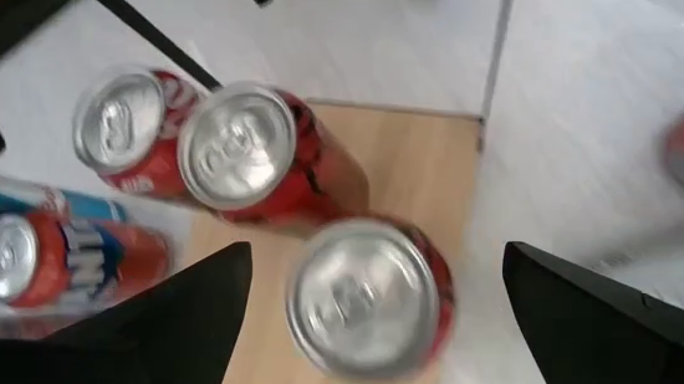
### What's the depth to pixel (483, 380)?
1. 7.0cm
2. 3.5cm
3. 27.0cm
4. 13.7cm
3. 27.0cm

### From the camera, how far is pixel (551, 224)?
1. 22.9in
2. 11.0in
2. 11.0in

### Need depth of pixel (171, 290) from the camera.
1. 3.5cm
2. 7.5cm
2. 7.5cm

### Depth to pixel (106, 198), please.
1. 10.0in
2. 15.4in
2. 15.4in

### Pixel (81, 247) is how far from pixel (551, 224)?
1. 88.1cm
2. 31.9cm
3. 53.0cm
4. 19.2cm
2. 31.9cm

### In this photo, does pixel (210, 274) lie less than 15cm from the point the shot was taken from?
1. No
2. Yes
2. Yes

